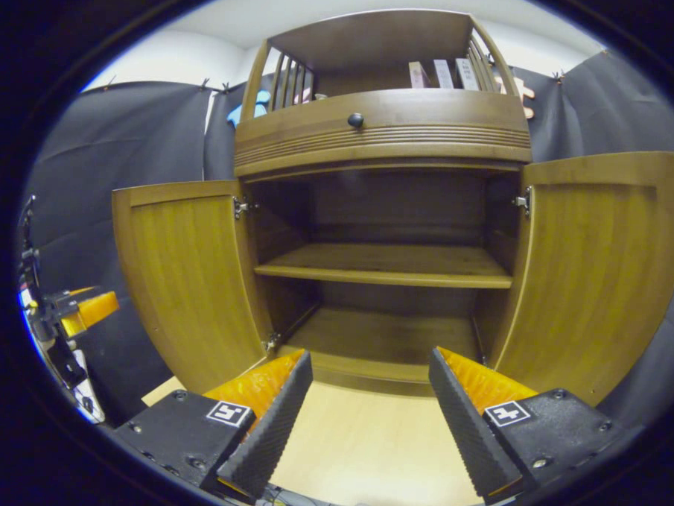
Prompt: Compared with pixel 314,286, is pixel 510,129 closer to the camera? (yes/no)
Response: yes

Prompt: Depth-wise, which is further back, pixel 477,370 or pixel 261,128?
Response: pixel 261,128

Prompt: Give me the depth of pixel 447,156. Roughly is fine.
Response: 301 mm

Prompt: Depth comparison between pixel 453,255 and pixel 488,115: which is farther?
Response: pixel 453,255

